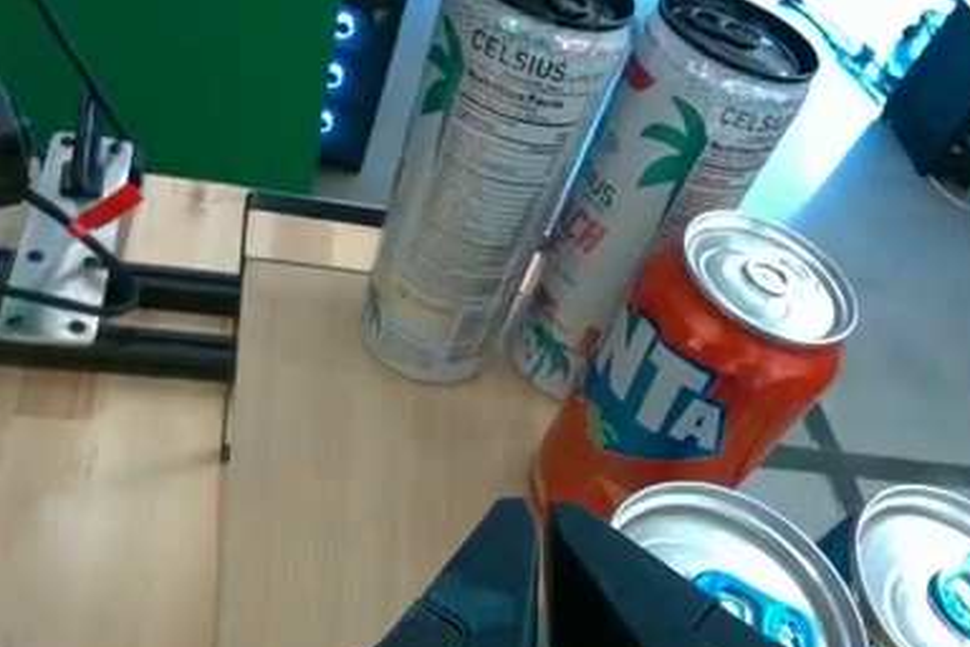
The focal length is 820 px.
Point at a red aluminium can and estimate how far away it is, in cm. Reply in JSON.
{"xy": [716, 362], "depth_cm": 22.0}
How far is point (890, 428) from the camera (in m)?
1.989
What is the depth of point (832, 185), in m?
2.753
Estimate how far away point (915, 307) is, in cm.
239.2
